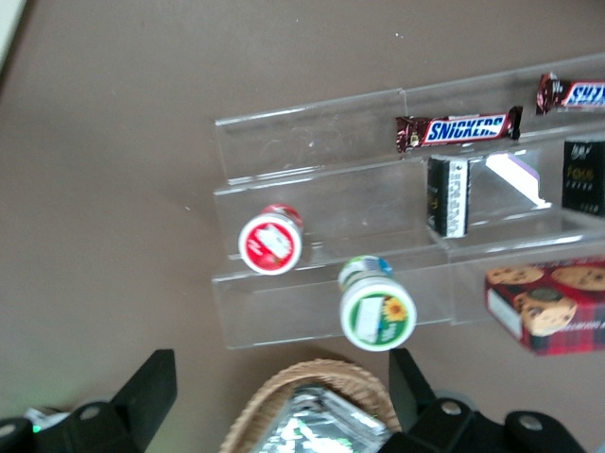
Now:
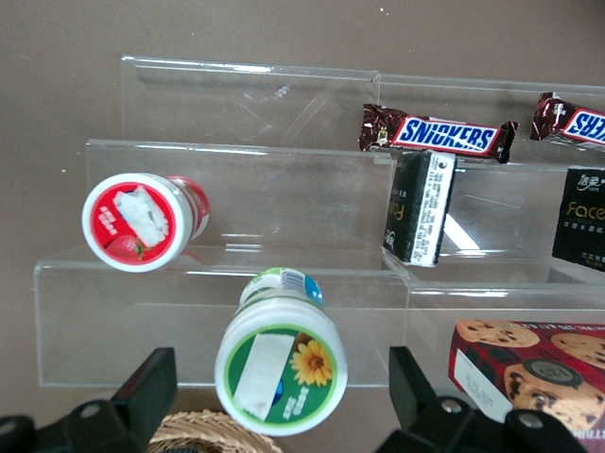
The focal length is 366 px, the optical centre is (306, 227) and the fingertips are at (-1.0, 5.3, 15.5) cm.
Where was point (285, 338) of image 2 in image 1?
[376, 299]
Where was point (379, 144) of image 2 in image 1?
[413, 146]
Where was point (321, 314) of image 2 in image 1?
[394, 282]
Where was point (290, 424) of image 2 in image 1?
[386, 344]
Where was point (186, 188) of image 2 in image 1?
[287, 213]
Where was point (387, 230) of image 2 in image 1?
[428, 214]
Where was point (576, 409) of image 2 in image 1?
[556, 313]
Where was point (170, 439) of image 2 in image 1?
[298, 379]
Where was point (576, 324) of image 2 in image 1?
[577, 258]
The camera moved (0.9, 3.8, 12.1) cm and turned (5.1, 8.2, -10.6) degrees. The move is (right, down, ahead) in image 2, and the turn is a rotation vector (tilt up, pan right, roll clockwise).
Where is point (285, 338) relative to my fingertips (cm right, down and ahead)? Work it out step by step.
Same point in image 1: (376, 299)
Lens distortion: small
With the camera's turn undone = (376, 299) rotated by (-5.1, -8.2, 10.6) degrees = (307, 339)
Disparity in x = 307 - 285 = 22 px
Pixels from centre = 307 - 306 = 1 px
Depth = (focal length * move right - pixels from centre * move ahead) / disparity = (366 * 0.9 - 1 * 12.1) / 22 = (329.4 - 12.1) / 22 = 317.3 / 22 = 14.4 cm
Right of the camera = (x - centre x) * depth / focal length = (285 - 306) * 14.4 / 366 = -0.8 cm
Down from the camera = (y - centre y) * depth / focal length = (338 - 227) * 14.4 / 366 = 4.4 cm
From the fingertips = (right, down, depth) - fingertips = (-0.8, 4.4, 14.4) - (-1.0, 5.3, 15.5) = (0.2, -0.9, -1.1) cm
Between the fingers? maybe
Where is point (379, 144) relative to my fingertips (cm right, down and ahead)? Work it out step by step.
Same point in image 1: (413, 146)
Lens distortion: small
With the camera's turn undone = (413, 146) rotated by (-5.1, -8.2, 10.6) degrees = (367, 197)
Disparity in y = 197 - 144 = 53 px
Pixels from centre = 197 - 227 = -30 px
Depth = (focal length * move down - pixels from centre * move ahead) / disparity = (366 * 3.8 - (-30) * 12.1) / 53 = (1390.8 - (-363)) / 53 = 1753.8 / 53 = 33.1 cm
Right of the camera = (x - centre x) * depth / focal length = (379 - 306) * 33.1 / 366 = 6.6 cm
Down from the camera = (y - centre y) * depth / focal length = (144 - 227) * 33.1 / 366 = -7.5 cm
From the fingertips = (right, down, depth) - fingertips = (6.6, -7.5, 33.1) - (-1.0, 5.3, 15.5) = (7.6, -12.8, 17.6) cm
Between the fingers? no
